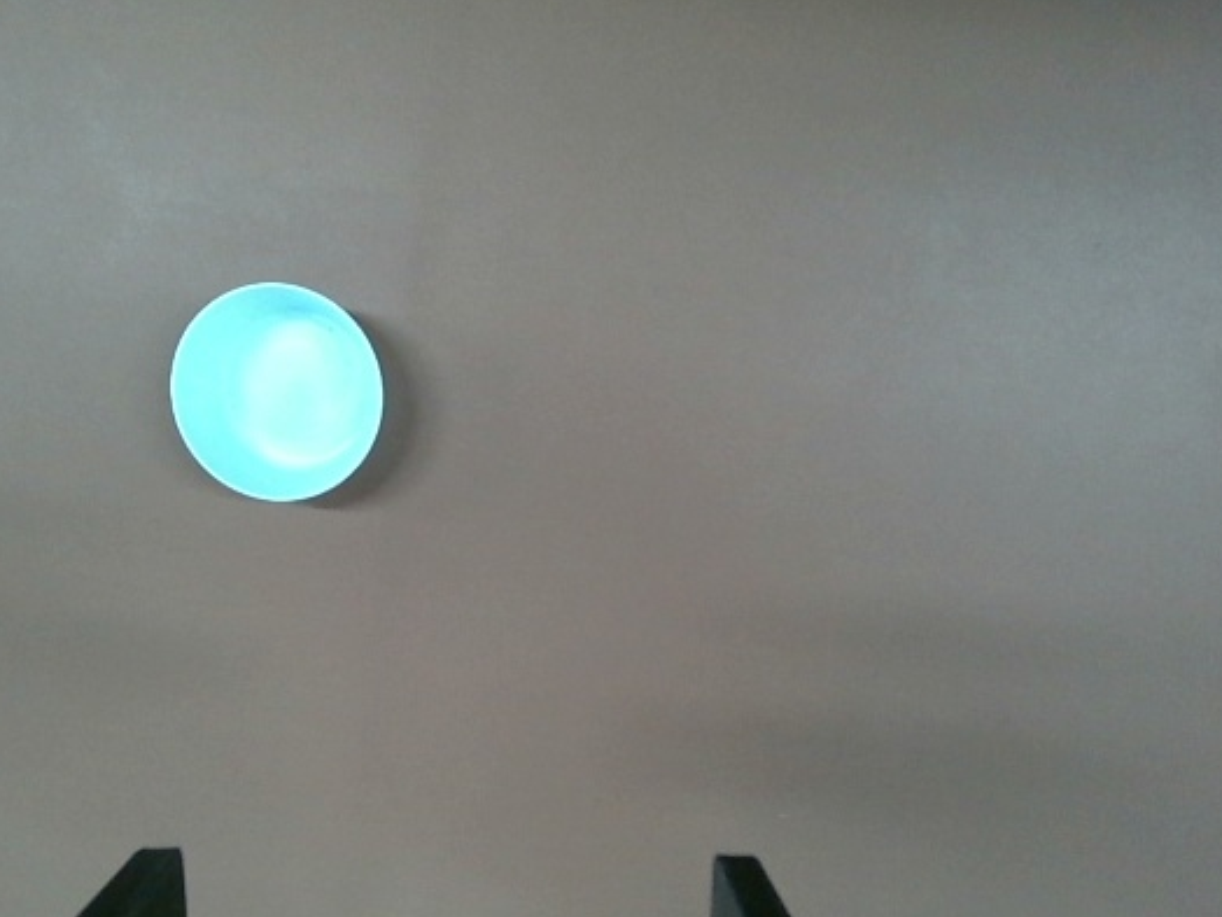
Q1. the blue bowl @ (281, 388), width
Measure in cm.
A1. 12 cm

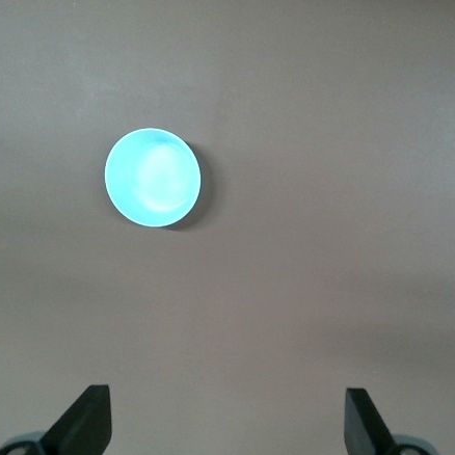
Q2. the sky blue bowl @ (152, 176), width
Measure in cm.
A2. 12 cm

